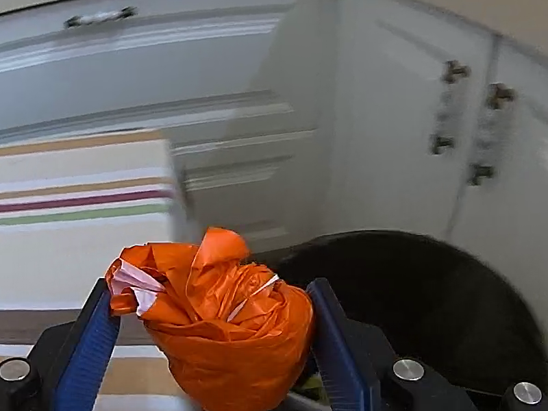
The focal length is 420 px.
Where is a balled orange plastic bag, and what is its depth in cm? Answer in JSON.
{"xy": [233, 330], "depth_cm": 9.0}
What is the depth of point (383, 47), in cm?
58.1
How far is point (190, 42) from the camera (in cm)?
70.6
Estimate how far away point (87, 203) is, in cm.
34.0
